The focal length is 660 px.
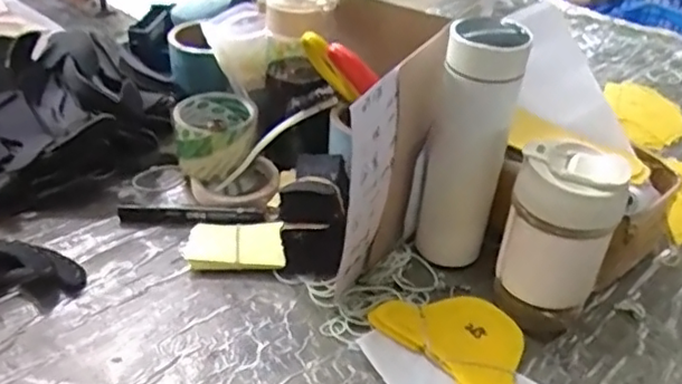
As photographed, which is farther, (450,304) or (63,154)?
(63,154)

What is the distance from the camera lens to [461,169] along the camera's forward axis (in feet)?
1.852

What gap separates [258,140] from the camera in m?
0.685

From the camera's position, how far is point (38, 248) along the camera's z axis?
0.589 metres

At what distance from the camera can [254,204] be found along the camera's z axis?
0.665 meters

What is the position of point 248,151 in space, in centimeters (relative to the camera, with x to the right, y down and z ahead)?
(-9.6, -4.3, 68.4)

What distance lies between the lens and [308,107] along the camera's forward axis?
0.661 m

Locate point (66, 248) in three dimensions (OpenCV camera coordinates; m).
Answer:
(-0.260, 0.053, 0.620)

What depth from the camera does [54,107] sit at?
2.477ft

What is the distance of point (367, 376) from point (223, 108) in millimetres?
355

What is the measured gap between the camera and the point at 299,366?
1.722 ft

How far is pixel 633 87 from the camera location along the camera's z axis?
0.916m

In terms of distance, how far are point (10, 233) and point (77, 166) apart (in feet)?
0.305

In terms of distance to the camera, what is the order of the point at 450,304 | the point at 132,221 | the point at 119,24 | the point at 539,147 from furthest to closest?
the point at 119,24
the point at 132,221
the point at 450,304
the point at 539,147

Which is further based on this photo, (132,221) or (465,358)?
(132,221)

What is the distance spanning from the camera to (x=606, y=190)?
0.484 metres

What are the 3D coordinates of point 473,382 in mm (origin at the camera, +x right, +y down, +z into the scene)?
(103, 148, 509)

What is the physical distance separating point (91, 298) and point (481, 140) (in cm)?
36.1

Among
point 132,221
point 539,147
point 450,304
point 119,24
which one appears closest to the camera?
point 539,147

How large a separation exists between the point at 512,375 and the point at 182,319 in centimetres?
27.6

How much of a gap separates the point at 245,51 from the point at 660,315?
0.482 metres

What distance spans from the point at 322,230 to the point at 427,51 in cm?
17.7

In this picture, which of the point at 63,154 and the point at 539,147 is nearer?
the point at 539,147
